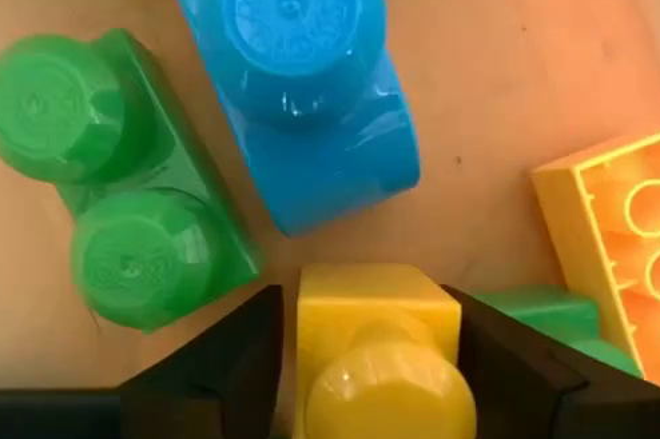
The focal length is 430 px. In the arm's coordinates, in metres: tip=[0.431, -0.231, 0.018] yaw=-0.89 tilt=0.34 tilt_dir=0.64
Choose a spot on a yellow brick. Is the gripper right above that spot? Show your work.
Yellow brick: pixel (378, 335)
Spot straight below the gripper: (355, 300)
Offset right in the image ≈ -0.001 m
Offset up in the image ≈ 0.002 m
Image right, in the arm's axes = (cos(yaw), sin(yaw)) = (cos(-0.89), sin(-0.89)) = (0.629, -0.777)
Image up, in the arm's axes = (-sin(yaw), cos(yaw)) = (0.777, 0.629)
Move = offset right × image right + offset up × image up = -0.001 × (0.629, -0.777) + 0.002 × (0.777, 0.629) = (0.001, 0.002) m
New position = tip + move = (0.431, -0.231) + (0.001, 0.002) = (0.432, -0.229) m
Length of the move = √(0.001² + 0.002²) = 0.002 m
Lined up (within 0.02 m)? 0.002 < 0.02, so yes
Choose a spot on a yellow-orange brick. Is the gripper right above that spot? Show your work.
Yellow-orange brick: pixel (647, 239)
Spot straight below the gripper: (355, 300)
Offset right in the image ≈ 0.066 m
Offset up in the image ≈ 0.016 m
Image right, in the arm's axes = (cos(yaw), sin(yaw)) = (cos(-0.89), sin(-0.89)) = (0.629, -0.777)
Image up, in the arm's axes = (-sin(yaw), cos(yaw)) = (0.777, 0.629)
Move = offset right × image right + offset up × image up = 0.066 × (0.629, -0.777) + 0.016 × (0.777, 0.629) = (0.054, -0.041) m
New position = tip + move = (0.431, -0.231) + (0.054, -0.041) = (0.485, -0.272) m
Length of the move = √(0.054² + (-0.041)²) = 0.068 m
Lined up (within 0.02 m)? 0.068 ≥ 0.02, so no
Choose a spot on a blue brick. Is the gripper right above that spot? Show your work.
Blue brick: pixel (306, 99)
Spot straight below the gripper: (355, 300)
Offset right in the image ≈ -0.013 m
Offset up in the image ≈ 0.038 m
Image right, in the arm's axes = (cos(yaw), sin(yaw)) = (cos(-0.89), sin(-0.89)) = (0.629, -0.777)
Image up, in the arm's axes = (-sin(yaw), cos(yaw)) = (0.777, 0.629)
Move = offset right × image right + offset up × image up = -0.013 × (0.629, -0.777) + 0.038 × (0.777, 0.629) = (0.021, 0.034) m
New position = tip + move = (0.431, -0.231) + (0.021, 0.034) = (0.452, -0.197) m
Length of the move = √(0.021² + 0.034²) = 0.040 m
Lined up (within 0.02 m)? 0.040 ≥ 0.02, so no
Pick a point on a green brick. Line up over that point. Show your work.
Green brick: pixel (114, 198)
Spot straight below the gripper: (355, 300)
Offset right in the image ≈ -0.048 m
Offset up in the image ≈ 0.025 m
Image right, in the arm's axes = (cos(yaw), sin(yaw)) = (cos(-0.89), sin(-0.89)) = (0.629, -0.777)
Image up, in the arm's axes = (-sin(yaw), cos(yaw)) = (0.777, 0.629)
Move = offset right × image right + offset up × image up = -0.048 × (0.629, -0.777) + 0.025 × (0.777, 0.629) = (-0.011, 0.053) m
New position = tip + move = (0.431, -0.231) + (-0.011, 0.053) = (0.420, -0.178) m
Length of the move = √((-0.011)² + 0.053²) = 0.054 m
Lined up before the move (within 0.02 m)? 0.054 ≥ 0.02, so no
